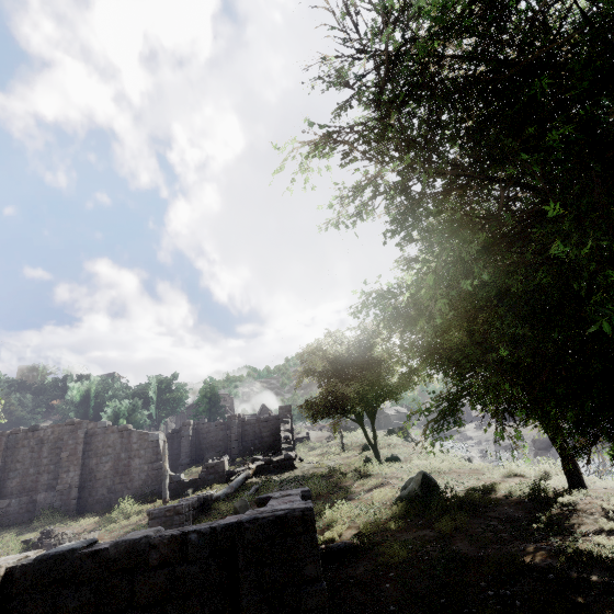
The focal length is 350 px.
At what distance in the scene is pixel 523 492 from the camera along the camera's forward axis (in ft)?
39.6

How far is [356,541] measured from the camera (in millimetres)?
10823

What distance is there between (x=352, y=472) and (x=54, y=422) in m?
63.4

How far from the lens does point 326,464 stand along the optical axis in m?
24.5

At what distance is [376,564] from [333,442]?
28.5m

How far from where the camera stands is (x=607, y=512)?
991cm

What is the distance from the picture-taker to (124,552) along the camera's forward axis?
606 cm

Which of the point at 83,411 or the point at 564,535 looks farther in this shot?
the point at 83,411

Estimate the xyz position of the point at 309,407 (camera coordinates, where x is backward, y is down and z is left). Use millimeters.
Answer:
(-24025, 6800, -275)

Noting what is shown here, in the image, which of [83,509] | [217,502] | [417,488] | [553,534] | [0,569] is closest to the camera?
[0,569]

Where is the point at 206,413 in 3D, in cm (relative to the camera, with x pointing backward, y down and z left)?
(-5111, 1518, 1407)

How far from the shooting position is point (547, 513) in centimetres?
1040

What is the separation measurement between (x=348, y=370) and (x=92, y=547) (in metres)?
17.5

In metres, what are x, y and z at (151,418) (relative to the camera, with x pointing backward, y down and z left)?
(-65.71, 20.15, 27.89)

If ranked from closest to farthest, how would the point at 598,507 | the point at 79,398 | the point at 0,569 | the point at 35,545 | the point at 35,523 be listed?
1. the point at 0,569
2. the point at 598,507
3. the point at 35,545
4. the point at 35,523
5. the point at 79,398

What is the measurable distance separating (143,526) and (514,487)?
17.1 m

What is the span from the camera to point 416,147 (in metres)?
3.22

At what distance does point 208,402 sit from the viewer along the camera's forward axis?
5202 cm

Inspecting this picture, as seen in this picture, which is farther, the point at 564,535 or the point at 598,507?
the point at 598,507

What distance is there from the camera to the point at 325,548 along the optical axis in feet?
35.0

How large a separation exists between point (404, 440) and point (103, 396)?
5387 centimetres

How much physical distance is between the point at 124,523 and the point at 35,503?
937 centimetres

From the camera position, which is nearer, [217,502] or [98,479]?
[217,502]
